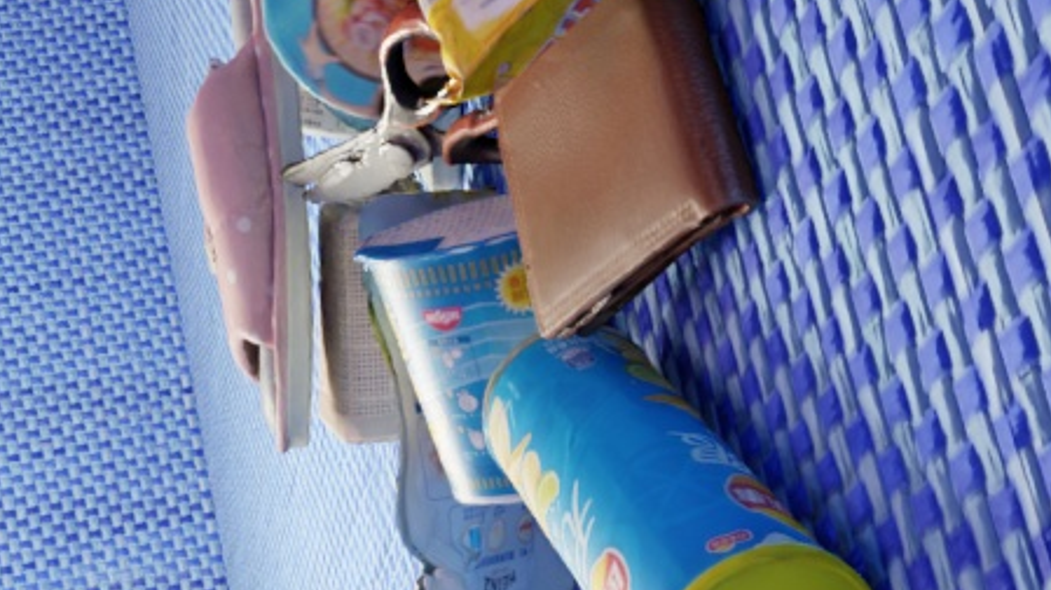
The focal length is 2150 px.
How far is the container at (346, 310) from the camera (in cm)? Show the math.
Edge pixels: (389, 193), (337, 438)
Physical size ≈ 12.3 cm
Size in pixels = √((389 - 337)² + (438 - 193)²) = 250 px
Distance = focal length × physical size / size in pixels = 2150 × 12.3 / 250 = 105.8 cm
